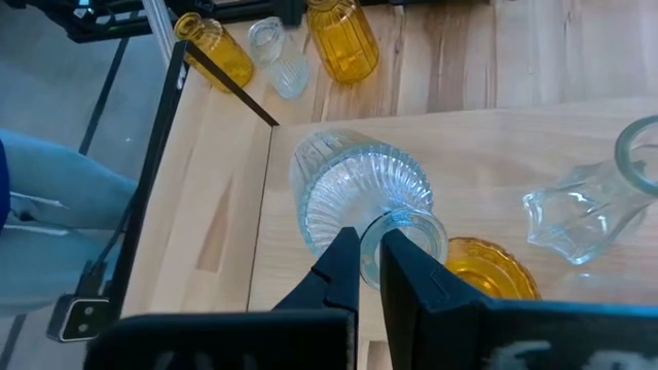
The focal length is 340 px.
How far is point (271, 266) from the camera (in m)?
0.31
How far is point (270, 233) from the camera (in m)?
0.32
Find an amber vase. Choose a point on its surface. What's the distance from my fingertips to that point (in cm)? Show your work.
Where the fingertips would meet: pixel (367, 242), depth ≈ 10.9 cm
Amber vase: pixel (339, 27), depth ≈ 32.8 cm
Ahead = object depth - fingertip depth = 32.8 - 10.9 = 21.9 cm
Right of the fingertips ≈ -0.6 cm
Down from the fingertips ≈ -17.4 cm
Straight-line distance = √(ahead² + right² + down²) = √(21.9² + (-0.6)² + (-17.4)²) = 28.0 cm
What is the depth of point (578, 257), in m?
0.24
